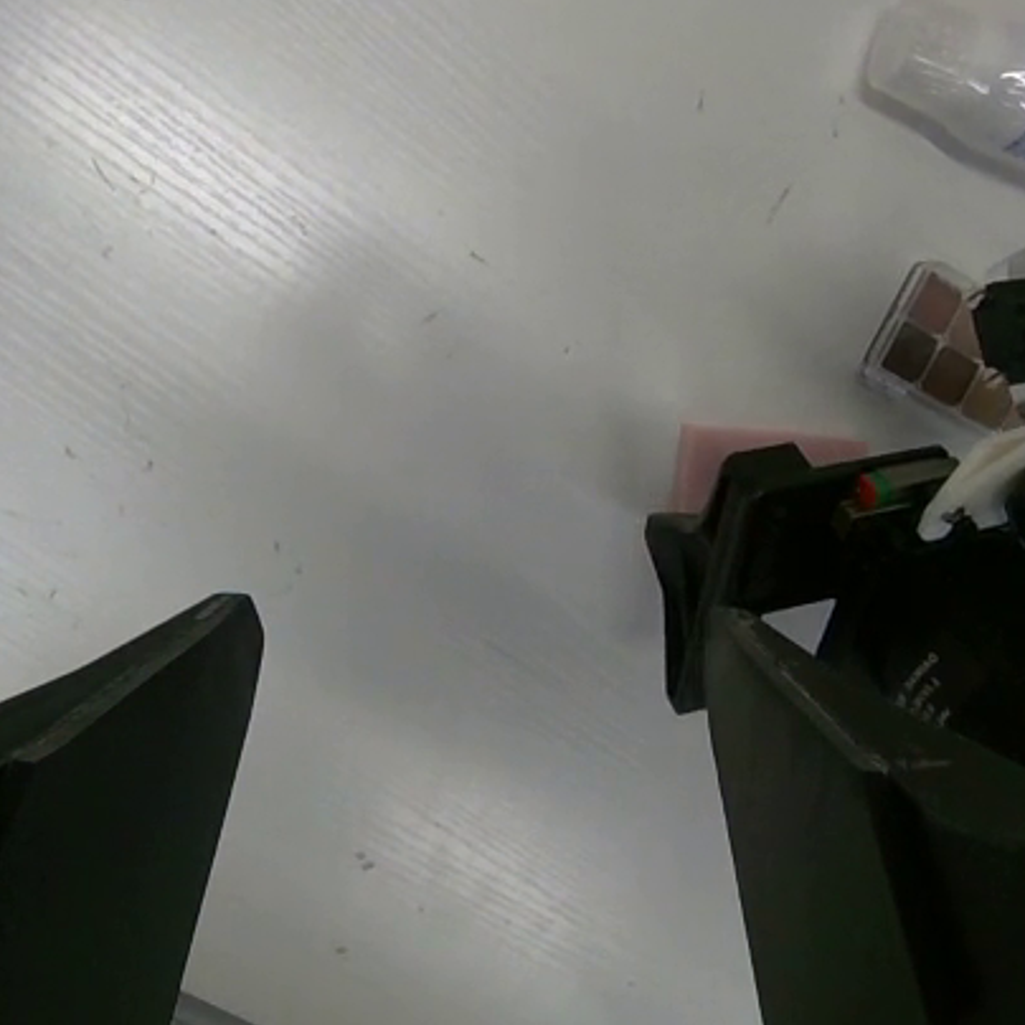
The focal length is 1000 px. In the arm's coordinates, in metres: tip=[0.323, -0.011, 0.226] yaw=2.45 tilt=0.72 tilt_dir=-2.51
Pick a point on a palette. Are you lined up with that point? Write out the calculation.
Palette: at (924, 356)
Going straight down, the gripper lands at: (377, 450)
Gap right in the picture ≈ 0.208 m
Gap up in the picture ≈ 0.033 m
Picture right, in the arm's axes = (cos(yaw), sin(yaw)) = (cos(2.45), sin(2.45)) = (-0.770, 0.638)
Picture up, in the arm's axes = (-sin(yaw), cos(yaw)) = (-0.638, -0.770)
Move = gap right · picture right + gap up · picture up = 0.208 · (-0.770, 0.638) + 0.033 · (-0.638, -0.770) = (-0.181, 0.107) m
Goal = tip + move = (0.323, -0.011) + (-0.181, 0.107) = (0.142, 0.096) m
Length of the move = √((-0.181)² + 0.107²) = 0.210 m
Lined up (within 0.02 m)? 0.210 ≥ 0.02, so no
